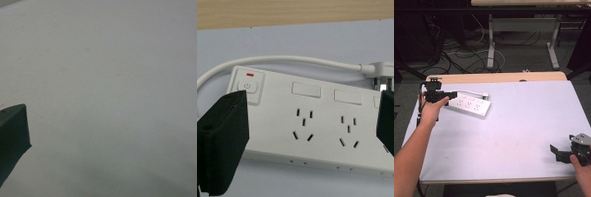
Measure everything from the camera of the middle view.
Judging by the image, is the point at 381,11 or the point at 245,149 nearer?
the point at 245,149

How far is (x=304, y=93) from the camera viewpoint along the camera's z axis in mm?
215

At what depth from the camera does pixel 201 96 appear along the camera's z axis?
0.223 metres

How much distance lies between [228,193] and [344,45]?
8.90 inches

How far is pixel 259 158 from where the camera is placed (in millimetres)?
190

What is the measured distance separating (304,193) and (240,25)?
0.785 feet

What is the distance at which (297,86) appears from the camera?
21.8cm

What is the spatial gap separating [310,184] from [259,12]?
256 millimetres

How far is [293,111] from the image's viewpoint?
204 mm

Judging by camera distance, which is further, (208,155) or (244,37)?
(244,37)

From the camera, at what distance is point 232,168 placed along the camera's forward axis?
8.3cm

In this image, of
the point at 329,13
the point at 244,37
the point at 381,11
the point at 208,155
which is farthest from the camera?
the point at 381,11

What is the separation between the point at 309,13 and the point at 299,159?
0.808 ft

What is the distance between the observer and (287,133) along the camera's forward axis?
0.192 metres

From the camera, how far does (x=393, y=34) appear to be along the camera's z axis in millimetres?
321

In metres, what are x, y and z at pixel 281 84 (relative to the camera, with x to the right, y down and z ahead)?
(-0.014, -0.014, 0.216)

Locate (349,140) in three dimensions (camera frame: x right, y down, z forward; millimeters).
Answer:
(50, 39, 198)

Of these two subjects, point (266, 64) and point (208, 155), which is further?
point (266, 64)

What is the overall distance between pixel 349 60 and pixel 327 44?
3.6 cm

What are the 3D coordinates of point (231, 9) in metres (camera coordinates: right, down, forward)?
(-0.095, -0.131, 0.319)

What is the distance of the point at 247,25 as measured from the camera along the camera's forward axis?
0.310m

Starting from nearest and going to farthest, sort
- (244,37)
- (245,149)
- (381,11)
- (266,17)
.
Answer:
(245,149), (244,37), (266,17), (381,11)

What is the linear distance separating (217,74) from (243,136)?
163 mm
